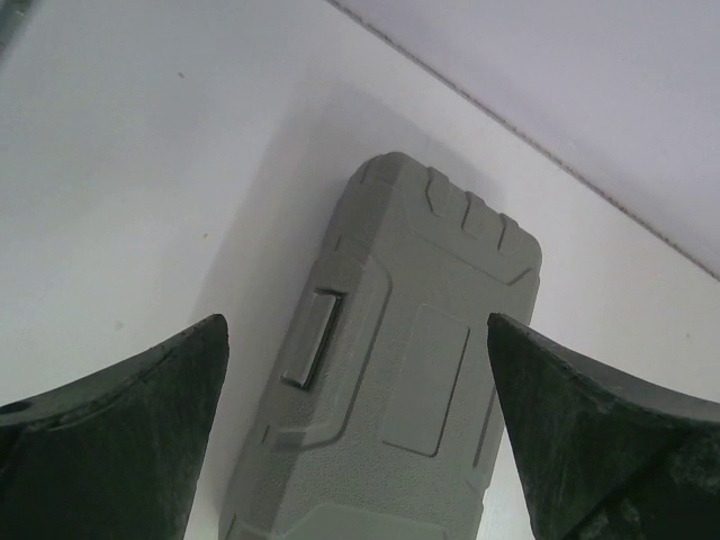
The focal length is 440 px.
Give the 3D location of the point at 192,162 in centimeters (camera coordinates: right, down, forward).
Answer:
(-8.3, -5.3, 21.2)

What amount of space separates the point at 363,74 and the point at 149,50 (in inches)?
4.57

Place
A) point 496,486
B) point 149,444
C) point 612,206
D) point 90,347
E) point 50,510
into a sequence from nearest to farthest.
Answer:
point 50,510, point 149,444, point 90,347, point 496,486, point 612,206

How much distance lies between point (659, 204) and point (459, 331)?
0.25 m

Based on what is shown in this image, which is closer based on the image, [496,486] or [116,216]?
[116,216]

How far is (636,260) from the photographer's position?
14.51 inches

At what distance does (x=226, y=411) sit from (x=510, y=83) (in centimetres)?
25.8

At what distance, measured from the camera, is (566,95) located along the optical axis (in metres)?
0.27

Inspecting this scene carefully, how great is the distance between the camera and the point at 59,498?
0.07m

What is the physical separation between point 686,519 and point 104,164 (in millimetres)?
225

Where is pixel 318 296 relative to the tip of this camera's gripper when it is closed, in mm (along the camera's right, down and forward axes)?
(-18, -7, 49)

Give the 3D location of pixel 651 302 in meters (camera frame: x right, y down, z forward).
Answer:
(0.249, 0.027, 0.374)

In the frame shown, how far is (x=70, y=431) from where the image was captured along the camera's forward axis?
0.07 metres

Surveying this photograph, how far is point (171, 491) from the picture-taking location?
0.10 meters

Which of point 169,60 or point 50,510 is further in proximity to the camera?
point 169,60

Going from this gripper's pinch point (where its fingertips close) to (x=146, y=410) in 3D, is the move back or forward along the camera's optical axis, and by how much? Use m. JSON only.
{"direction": "back", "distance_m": 0.056}

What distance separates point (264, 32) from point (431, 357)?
7.53 inches

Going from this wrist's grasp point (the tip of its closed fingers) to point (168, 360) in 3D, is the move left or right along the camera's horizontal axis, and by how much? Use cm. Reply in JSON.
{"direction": "left", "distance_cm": 4.4}

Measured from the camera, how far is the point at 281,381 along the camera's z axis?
19.5cm

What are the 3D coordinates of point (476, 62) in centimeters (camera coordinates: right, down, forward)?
(7.1, -13.1, 27.3)

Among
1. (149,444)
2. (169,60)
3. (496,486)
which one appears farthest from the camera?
(496,486)

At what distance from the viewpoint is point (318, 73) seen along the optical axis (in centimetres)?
24.6

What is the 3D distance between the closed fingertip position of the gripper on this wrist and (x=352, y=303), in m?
0.04

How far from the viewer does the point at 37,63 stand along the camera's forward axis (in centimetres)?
18.6

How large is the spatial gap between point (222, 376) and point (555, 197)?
0.28m

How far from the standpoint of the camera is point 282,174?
0.761ft

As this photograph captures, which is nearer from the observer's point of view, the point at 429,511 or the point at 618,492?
the point at 618,492
